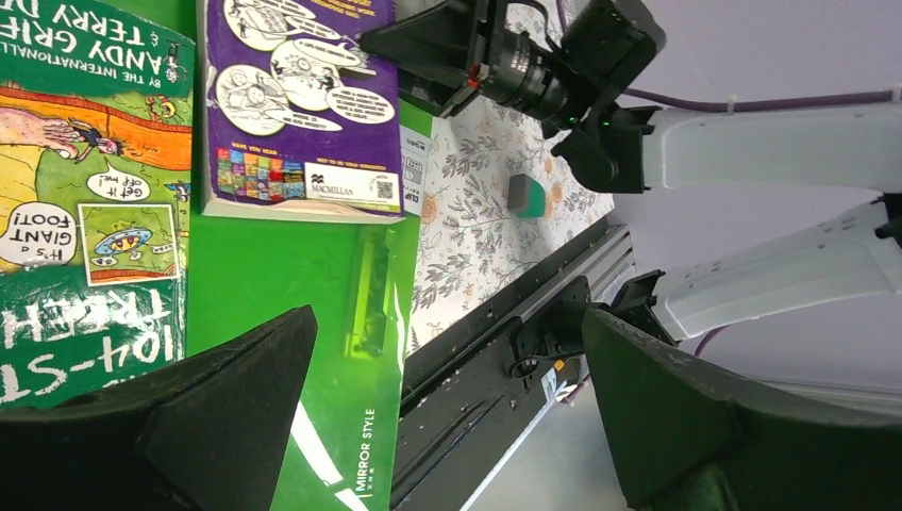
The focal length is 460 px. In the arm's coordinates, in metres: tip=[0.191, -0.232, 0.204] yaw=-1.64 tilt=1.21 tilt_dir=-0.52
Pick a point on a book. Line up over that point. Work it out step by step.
Book: at (302, 135)
Where the gripper would land: (214, 317)
Offset right in the image ≈ 0.035 m
Offset up in the image ≈ 0.115 m
Image right, in the arm's axes = (cos(yaw), sin(yaw)) = (cos(-1.64), sin(-1.64)) = (-0.069, -0.998)
Image up, in the arm's axes = (-sin(yaw), cos(yaw)) = (0.998, -0.069)
Move = offset right * image right + offset up * image up = 0.035 * (-0.069, -0.998) + 0.115 * (0.998, -0.069) = (0.112, -0.043) m
New position = tip + move = (0.191, -0.232) + (0.112, -0.043) = (0.303, -0.275) m
Distance to move = sqrt(0.112^2 + (-0.043)^2) = 0.120 m
Already lined up (within 0.02 m)? 0.120 >= 0.02, so no
